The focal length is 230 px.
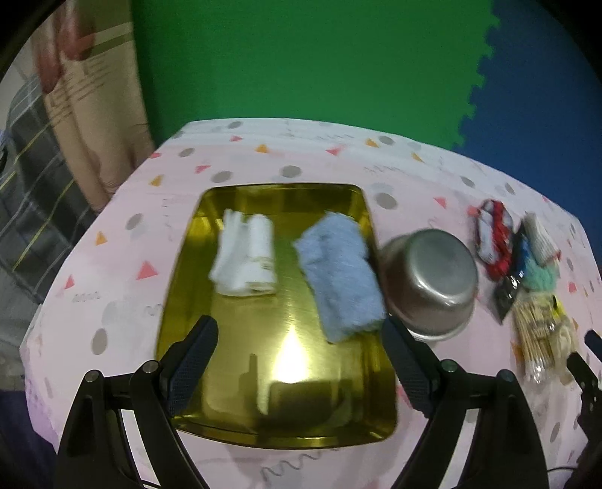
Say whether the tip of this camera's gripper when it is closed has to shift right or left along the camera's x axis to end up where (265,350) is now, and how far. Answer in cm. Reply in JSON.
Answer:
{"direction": "left", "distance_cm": 3.0}

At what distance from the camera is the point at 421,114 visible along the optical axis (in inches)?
13.94

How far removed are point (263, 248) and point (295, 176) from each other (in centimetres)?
15.1

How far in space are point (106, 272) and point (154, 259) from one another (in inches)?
3.41

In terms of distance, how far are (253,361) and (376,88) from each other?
47.9 centimetres

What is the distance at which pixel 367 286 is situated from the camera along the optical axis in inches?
6.69

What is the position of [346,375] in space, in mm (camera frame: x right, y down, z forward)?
(40, 103, 178)

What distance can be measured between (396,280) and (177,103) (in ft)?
2.10

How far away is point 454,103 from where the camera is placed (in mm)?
307

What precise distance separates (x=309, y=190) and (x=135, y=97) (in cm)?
52.1

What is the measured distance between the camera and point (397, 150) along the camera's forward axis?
0.37 meters

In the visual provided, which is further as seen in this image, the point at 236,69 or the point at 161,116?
the point at 161,116

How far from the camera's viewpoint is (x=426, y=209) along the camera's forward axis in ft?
0.93

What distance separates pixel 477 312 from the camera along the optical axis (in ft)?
0.66

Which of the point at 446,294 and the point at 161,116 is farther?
the point at 161,116

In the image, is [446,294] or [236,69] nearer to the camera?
[446,294]

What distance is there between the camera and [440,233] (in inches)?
8.28

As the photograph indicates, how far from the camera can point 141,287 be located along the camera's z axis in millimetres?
221

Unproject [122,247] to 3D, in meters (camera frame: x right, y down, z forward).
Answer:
(-0.248, -0.011, 0.254)

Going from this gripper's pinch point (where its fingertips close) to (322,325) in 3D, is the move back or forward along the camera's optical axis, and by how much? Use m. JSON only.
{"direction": "forward", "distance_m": 0.067}

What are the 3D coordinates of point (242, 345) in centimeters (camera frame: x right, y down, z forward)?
(-5.2, 8.1, 19.3)

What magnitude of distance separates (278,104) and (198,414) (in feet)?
1.76

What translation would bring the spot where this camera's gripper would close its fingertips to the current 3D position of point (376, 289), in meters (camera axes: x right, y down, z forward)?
(0.059, -0.009, 0.039)

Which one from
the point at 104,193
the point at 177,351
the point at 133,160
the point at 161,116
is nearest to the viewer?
the point at 177,351

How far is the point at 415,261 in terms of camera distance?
0.19 meters

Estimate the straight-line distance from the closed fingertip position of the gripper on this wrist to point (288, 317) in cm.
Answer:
8.2

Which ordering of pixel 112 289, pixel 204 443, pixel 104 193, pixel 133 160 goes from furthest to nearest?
1. pixel 133 160
2. pixel 104 193
3. pixel 112 289
4. pixel 204 443
